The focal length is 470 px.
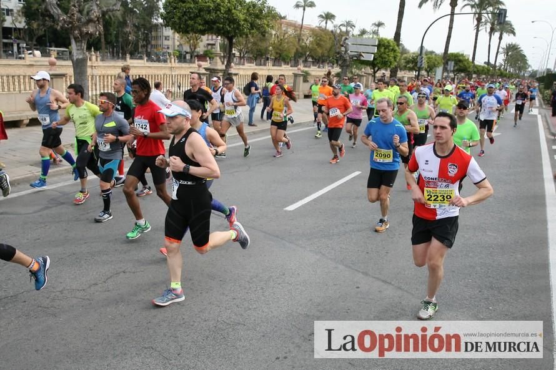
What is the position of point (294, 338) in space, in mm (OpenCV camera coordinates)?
(134, 1245, 3824)

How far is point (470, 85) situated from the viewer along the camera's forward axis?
1235 inches

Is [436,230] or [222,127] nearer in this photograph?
[436,230]

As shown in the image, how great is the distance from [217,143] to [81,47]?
9068 millimetres

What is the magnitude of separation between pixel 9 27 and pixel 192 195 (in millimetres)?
88430

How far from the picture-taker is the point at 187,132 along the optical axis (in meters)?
4.16

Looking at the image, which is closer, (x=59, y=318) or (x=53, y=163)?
(x=59, y=318)

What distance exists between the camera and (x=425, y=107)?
945 centimetres

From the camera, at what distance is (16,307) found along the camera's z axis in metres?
4.14

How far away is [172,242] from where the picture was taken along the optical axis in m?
4.18

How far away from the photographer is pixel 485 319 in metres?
4.26

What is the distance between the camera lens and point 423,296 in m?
4.64

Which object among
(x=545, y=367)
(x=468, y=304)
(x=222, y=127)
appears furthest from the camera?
(x=222, y=127)

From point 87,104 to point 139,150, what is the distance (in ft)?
6.00

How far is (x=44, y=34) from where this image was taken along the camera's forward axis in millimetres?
68000

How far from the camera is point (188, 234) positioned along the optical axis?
20.5 ft

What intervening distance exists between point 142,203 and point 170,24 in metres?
15.5

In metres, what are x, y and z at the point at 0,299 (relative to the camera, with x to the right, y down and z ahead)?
(-2.50, 1.03, 4.25)

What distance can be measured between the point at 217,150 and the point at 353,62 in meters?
33.1

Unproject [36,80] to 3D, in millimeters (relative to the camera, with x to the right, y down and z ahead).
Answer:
(-3990, -1724, 7801)

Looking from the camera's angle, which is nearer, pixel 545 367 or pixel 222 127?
pixel 545 367

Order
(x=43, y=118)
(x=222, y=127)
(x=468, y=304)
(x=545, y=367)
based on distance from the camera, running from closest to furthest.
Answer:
(x=545, y=367), (x=468, y=304), (x=43, y=118), (x=222, y=127)

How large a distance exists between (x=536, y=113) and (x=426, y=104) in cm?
2597
